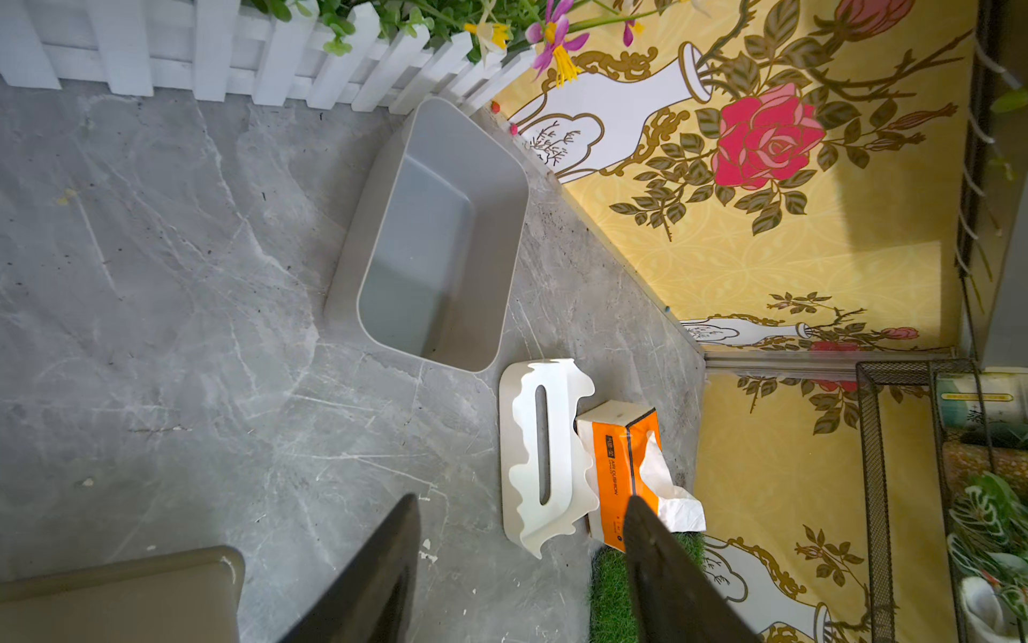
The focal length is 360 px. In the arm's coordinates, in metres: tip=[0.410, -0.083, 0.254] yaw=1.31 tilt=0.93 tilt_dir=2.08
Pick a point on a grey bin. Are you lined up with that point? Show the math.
Grey bin: at (438, 240)
Spot straight below the gripper: (290, 416)
Offset right in the image ≈ 0.122 m
Offset up in the image ≈ 0.155 m
Image right, in the arm's axes = (cos(yaw), sin(yaw)) = (cos(1.31), sin(1.31)) = (0.258, 0.966)
Image up, in the arm's axes = (-sin(yaw), cos(yaw)) = (-0.966, 0.258)
Move = offset right · image right + offset up · image up = 0.122 · (0.258, 0.966) + 0.155 · (-0.966, 0.258) = (-0.118, 0.158) m
Target = tip + move = (0.410, -0.083) + (-0.118, 0.158) = (0.292, 0.075) m
Length of the move = √((-0.118)² + 0.158²) = 0.197 m
Lined up (within 0.02 m)? 0.197 ≥ 0.02, so no
